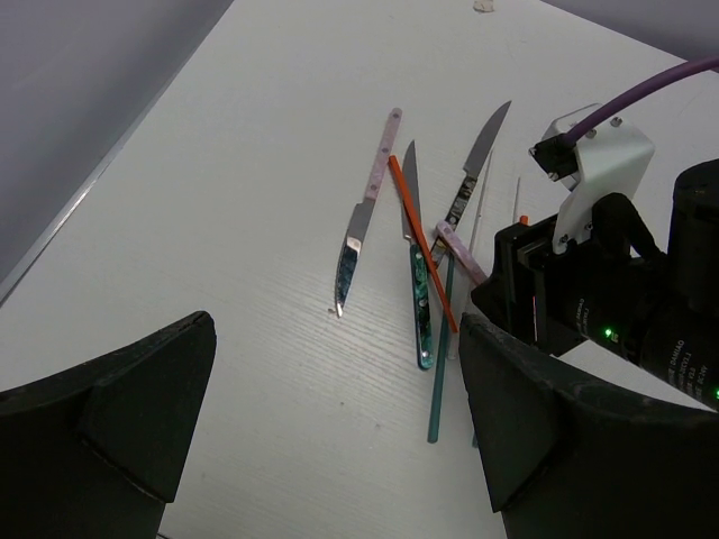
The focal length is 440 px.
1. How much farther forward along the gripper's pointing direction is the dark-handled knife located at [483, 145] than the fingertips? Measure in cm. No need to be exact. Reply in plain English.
The remaining forward travel before the fingers are even with the dark-handled knife located at [483, 145] is 32 centimeters.
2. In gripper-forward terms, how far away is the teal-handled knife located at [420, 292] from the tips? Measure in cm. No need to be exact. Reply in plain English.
Depth-wise, along the approach, the teal-handled knife located at [420, 292] lies in front of the fingers by 16 centimeters.
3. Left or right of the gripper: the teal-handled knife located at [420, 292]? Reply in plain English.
Aligning the TCP with the teal-handled knife located at [420, 292] requires a shift to the right.
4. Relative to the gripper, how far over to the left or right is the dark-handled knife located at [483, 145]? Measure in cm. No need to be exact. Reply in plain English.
For the fingers to line up with the dark-handled knife located at [483, 145], the hand should shift 14 centimeters to the right.
